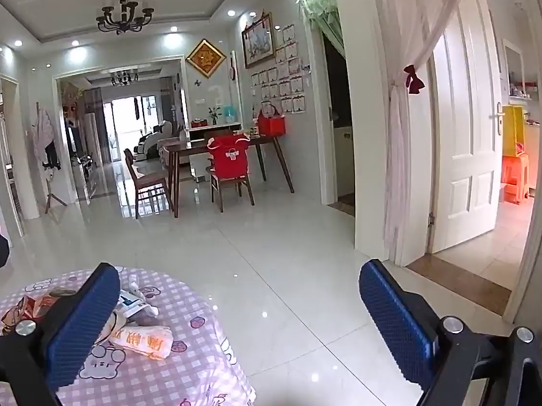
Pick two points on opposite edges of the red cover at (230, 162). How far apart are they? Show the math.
Actual span ≈ 47.0 cm
Opposite edges: (227, 136), (233, 178)
Apparent span = sqrt((233 - 227)^2 + (178 - 136)^2) = 42 px
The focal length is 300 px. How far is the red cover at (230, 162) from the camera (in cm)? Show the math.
Distance from the camera = focal length * actual span / apparent span = 300 * 47.0 / 42 = 335.7 cm
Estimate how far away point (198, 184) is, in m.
4.703
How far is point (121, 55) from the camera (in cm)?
443.9
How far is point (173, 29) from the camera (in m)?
4.511
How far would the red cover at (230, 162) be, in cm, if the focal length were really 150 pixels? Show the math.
Distance from the camera = focal length * actual span / apparent span = 150 * 47.0 / 42 = 167.9 cm
